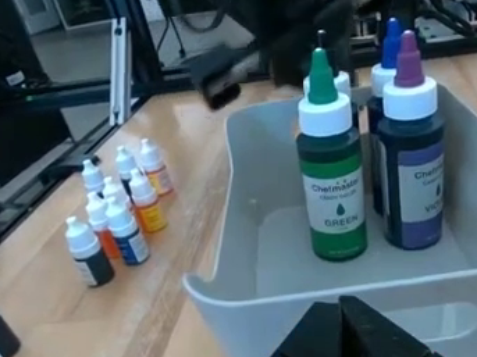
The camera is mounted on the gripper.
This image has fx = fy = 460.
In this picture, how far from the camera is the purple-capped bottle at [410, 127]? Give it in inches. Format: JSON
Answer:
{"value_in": 9.2}
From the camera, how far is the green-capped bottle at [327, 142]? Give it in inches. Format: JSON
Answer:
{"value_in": 9.2}
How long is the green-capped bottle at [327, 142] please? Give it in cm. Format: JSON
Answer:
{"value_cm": 11.6}
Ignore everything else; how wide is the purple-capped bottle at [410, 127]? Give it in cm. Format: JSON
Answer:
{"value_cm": 3.2}
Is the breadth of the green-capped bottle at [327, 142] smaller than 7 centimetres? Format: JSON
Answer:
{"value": true}
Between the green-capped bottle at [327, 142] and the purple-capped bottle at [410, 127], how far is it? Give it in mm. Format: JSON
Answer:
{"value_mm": 44}
